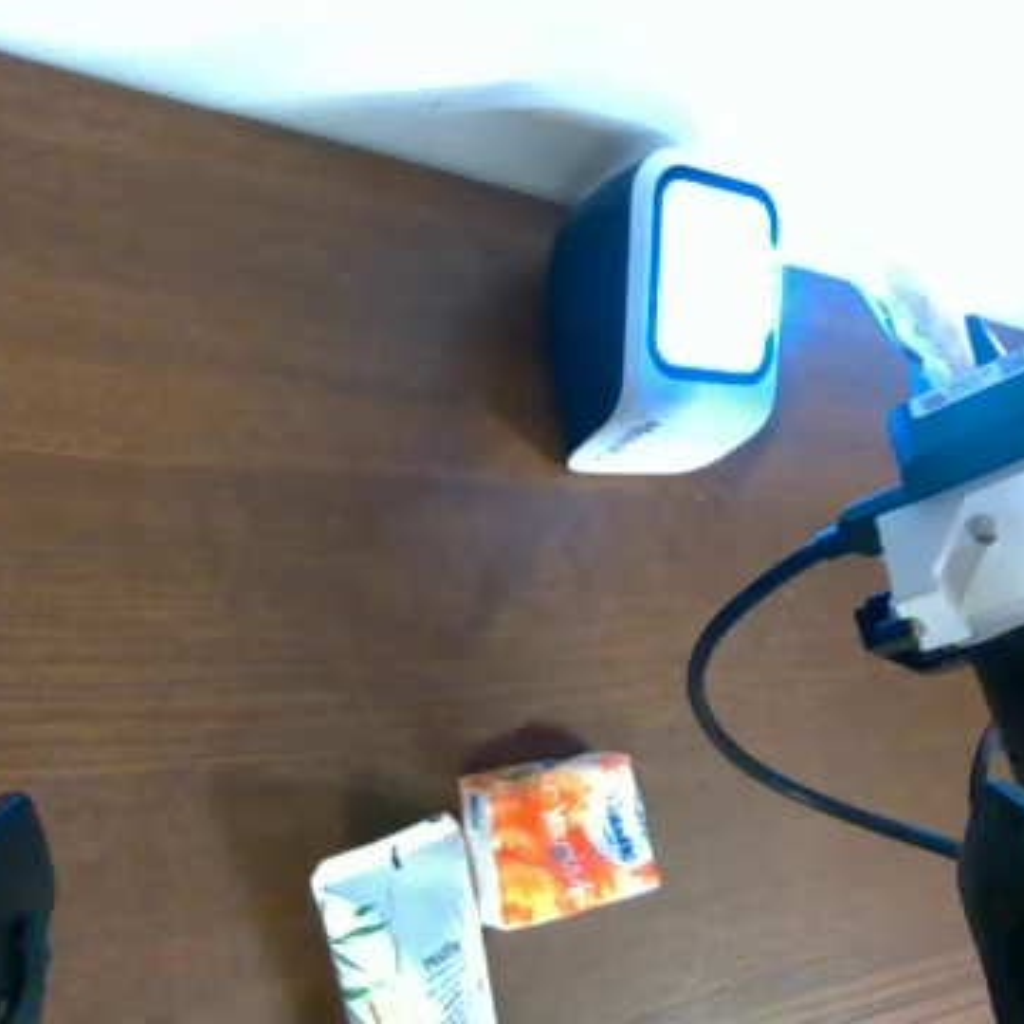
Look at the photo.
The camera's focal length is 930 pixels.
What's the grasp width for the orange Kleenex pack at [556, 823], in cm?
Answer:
Roughly 5.4 centimetres
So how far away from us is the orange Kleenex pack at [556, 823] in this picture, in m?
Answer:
Roughly 0.343 metres
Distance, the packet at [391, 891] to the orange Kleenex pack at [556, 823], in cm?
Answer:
Roughly 7.2 centimetres
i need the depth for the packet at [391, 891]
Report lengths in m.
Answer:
Roughly 0.297 metres
